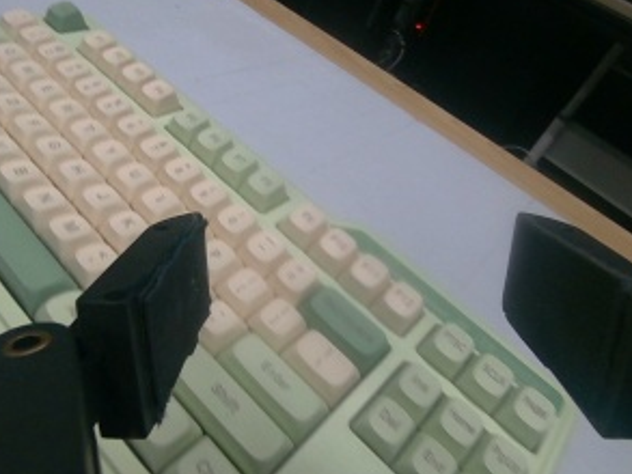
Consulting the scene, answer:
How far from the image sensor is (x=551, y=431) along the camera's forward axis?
0.604 feet

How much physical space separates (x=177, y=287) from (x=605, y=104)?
5.219ft

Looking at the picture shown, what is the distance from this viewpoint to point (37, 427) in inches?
2.05

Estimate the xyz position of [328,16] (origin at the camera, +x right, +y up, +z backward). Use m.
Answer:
(0.048, 0.809, -1.698)

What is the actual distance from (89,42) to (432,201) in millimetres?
238

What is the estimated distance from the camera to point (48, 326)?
0.069m

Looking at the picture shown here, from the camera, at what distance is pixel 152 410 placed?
0.072m

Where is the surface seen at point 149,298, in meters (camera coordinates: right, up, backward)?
(-0.024, -0.009, -0.069)

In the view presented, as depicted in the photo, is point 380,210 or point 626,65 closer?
point 380,210

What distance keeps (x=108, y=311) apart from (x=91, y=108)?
20.4cm

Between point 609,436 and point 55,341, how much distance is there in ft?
0.281

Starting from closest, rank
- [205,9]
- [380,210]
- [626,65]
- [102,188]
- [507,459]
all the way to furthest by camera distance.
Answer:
1. [507,459]
2. [102,188]
3. [380,210]
4. [205,9]
5. [626,65]

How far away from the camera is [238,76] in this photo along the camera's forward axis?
368 millimetres

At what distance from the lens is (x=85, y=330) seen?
0.067m

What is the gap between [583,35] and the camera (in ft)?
4.354

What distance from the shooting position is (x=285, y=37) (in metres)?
0.450

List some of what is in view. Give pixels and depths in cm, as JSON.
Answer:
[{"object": "keyboard", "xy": [80, 166], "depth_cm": 20.6}]

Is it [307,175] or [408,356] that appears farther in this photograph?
[307,175]
